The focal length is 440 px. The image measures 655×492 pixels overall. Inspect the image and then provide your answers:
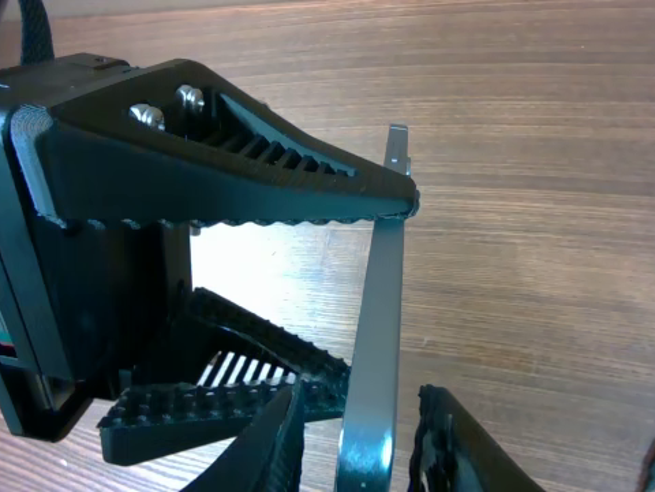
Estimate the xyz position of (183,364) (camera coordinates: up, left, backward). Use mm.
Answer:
(-41, 50, -159)

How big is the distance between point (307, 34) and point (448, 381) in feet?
1.335

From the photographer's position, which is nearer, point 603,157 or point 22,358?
point 22,358

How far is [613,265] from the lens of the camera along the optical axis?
0.342 meters

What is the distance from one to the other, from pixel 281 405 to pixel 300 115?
17.03 inches

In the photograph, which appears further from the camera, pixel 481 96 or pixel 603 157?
pixel 481 96

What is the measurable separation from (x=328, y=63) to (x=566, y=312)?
353mm

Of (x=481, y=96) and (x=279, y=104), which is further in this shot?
(x=279, y=104)

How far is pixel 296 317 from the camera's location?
0.412 meters

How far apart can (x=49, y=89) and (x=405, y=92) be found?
398 millimetres

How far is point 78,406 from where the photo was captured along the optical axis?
0.469ft

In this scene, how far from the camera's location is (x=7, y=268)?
0.331ft

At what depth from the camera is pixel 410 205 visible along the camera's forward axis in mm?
114

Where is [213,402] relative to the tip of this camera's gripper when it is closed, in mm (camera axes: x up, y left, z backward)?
(-15, 44, -49)

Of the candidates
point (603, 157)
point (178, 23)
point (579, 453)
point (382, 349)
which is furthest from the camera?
point (178, 23)

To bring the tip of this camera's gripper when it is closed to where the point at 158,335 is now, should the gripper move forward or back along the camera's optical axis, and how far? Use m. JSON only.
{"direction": "forward", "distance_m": 0.068}

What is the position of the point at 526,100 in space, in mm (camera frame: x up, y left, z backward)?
(140, -191, -408)

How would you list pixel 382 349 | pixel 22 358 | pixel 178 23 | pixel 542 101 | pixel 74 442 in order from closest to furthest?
pixel 382 349, pixel 22 358, pixel 542 101, pixel 74 442, pixel 178 23

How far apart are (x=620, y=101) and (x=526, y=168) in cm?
10.6

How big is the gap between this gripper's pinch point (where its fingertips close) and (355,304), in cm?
30.5

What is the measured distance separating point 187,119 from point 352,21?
445 mm

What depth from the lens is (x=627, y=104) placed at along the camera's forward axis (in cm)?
37.8

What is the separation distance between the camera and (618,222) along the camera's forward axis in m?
0.351

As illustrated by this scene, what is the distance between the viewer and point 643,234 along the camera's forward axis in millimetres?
342

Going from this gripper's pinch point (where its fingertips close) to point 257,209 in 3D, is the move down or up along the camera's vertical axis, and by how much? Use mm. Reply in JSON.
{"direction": "up", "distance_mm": 43}

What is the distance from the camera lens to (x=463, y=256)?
0.383m

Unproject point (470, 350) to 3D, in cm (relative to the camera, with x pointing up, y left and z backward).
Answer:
(-8.7, -11.8, -35.7)
